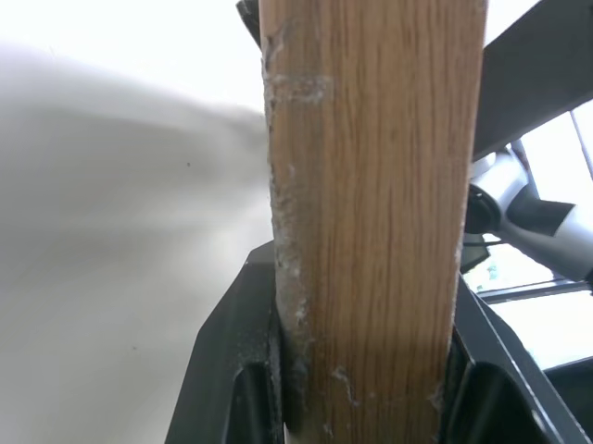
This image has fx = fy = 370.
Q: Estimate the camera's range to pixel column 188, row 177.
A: The range from the camera to pixel column 188, row 177 is 20.0 cm.
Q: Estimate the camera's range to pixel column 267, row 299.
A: The range from the camera to pixel column 267, row 299 is 6.7 cm.
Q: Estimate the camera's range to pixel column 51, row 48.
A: The range from the camera to pixel column 51, row 48 is 15.2 cm.
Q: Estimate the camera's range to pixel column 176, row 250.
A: The range from the camera to pixel column 176, row 250 is 18.2 cm.
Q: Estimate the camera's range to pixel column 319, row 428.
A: The range from the camera to pixel column 319, row 428 is 6.5 cm.
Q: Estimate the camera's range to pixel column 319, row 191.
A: The range from the camera to pixel column 319, row 191 is 5.7 cm.
